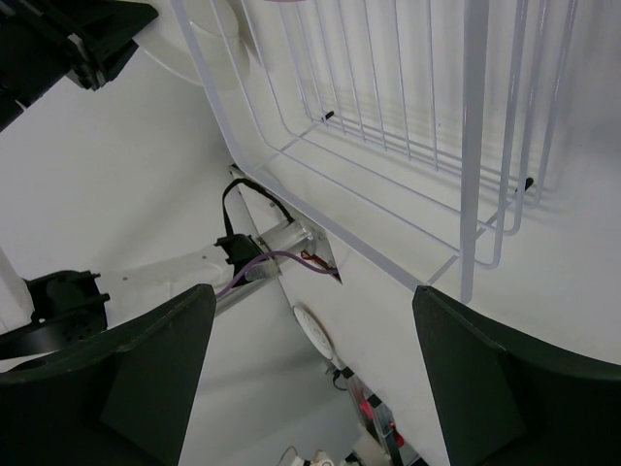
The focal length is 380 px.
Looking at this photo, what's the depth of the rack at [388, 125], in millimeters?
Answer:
363 millimeters
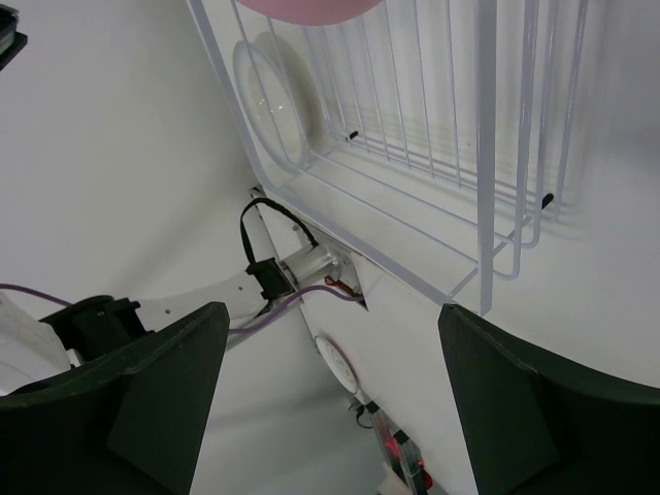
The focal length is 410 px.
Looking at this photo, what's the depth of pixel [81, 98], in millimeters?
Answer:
750 millimeters
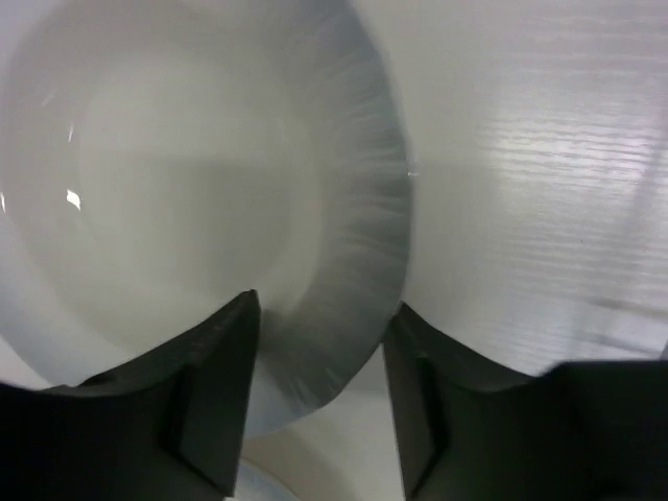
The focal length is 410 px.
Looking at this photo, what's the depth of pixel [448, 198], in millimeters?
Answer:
137 millimeters
